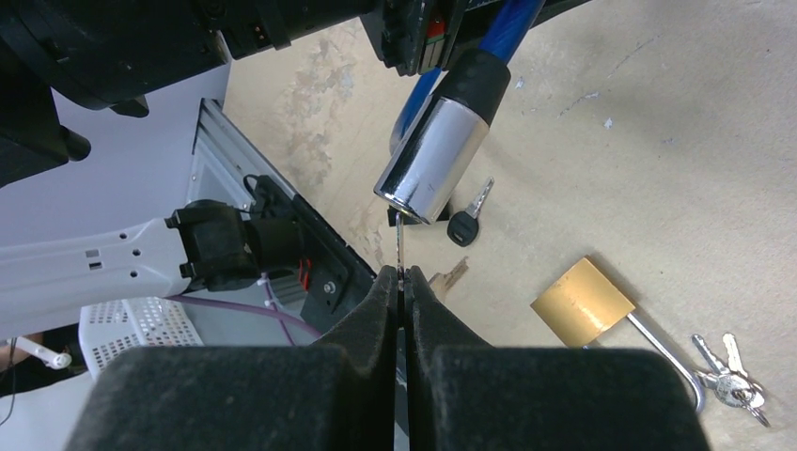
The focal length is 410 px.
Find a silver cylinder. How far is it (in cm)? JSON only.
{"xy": [435, 150], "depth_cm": 13.5}
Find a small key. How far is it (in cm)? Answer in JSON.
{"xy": [463, 223], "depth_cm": 34.2}
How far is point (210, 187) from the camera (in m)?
0.641
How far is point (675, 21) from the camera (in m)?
0.235
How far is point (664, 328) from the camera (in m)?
0.260
